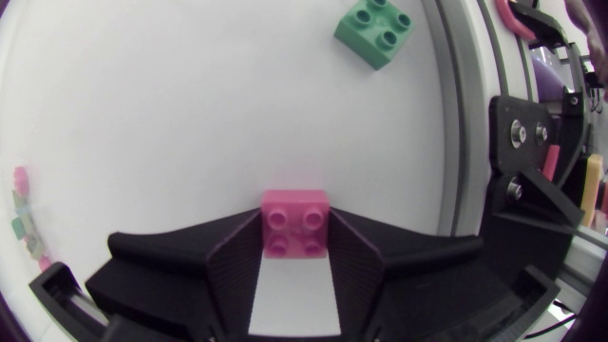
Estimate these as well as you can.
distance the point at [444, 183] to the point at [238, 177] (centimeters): 13
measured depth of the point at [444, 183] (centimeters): 11
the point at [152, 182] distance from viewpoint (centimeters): 11
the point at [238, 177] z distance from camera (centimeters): 11
